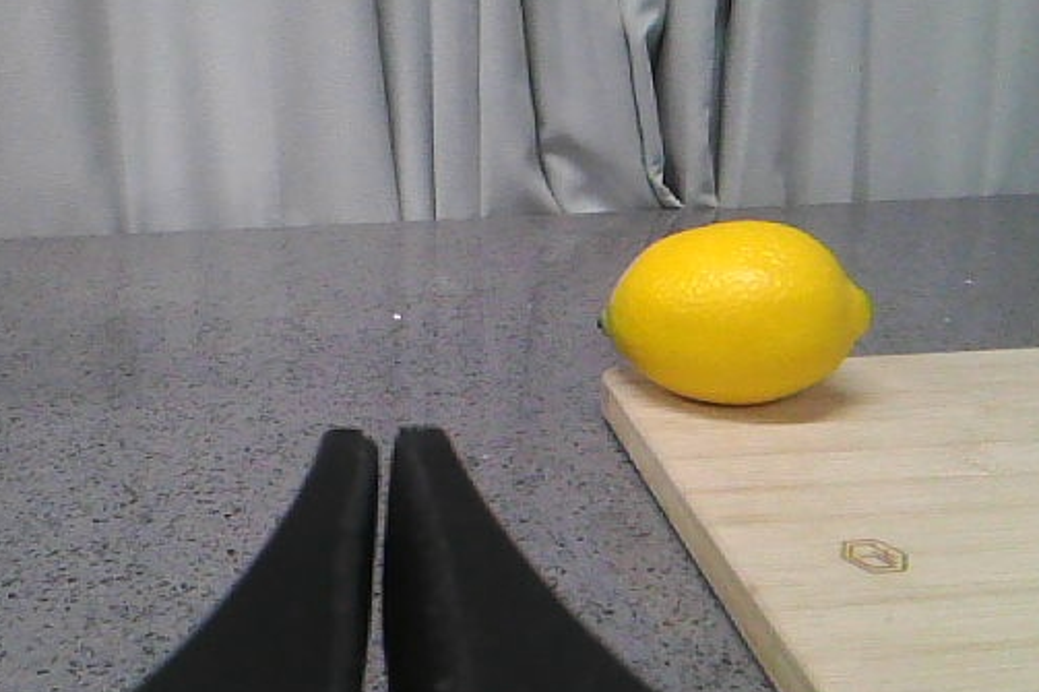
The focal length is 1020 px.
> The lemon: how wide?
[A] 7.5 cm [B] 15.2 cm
[A] 7.5 cm
